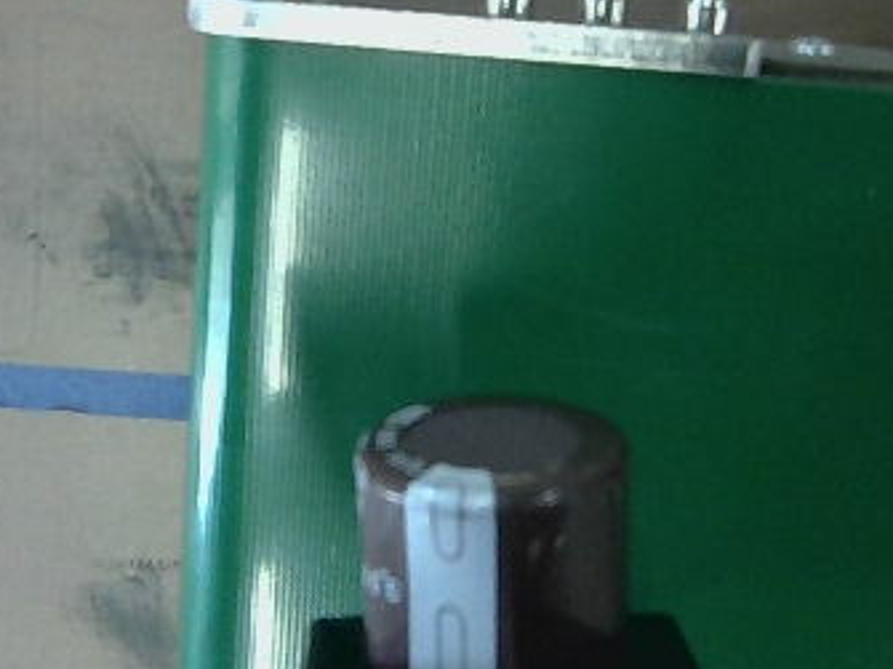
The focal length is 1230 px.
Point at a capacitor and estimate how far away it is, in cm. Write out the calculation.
Position in the image: (489, 499)
Edges: (369, 643), (622, 643)
Size in pixels = 622 - 369 = 253 px
Physical size ≈ 2.9 cm
Depth = focal length * physical size / size in pixels = 1230 * 2.9 / 253 = 14.1 cm
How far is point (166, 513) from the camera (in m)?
0.269
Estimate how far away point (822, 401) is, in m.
0.183
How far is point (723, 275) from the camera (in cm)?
18.0
